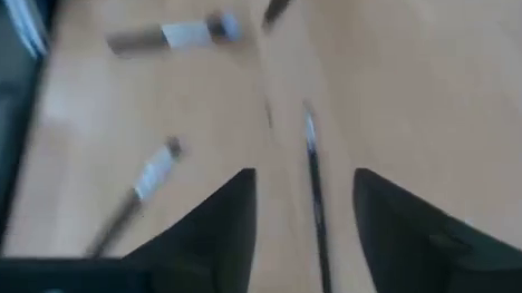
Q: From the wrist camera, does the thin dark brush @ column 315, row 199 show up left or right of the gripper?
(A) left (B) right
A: B
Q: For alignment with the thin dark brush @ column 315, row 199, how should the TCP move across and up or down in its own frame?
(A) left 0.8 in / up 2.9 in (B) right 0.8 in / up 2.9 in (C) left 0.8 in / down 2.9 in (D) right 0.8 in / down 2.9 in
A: D
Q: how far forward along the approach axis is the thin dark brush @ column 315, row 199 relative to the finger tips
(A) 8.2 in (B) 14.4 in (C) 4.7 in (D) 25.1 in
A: C
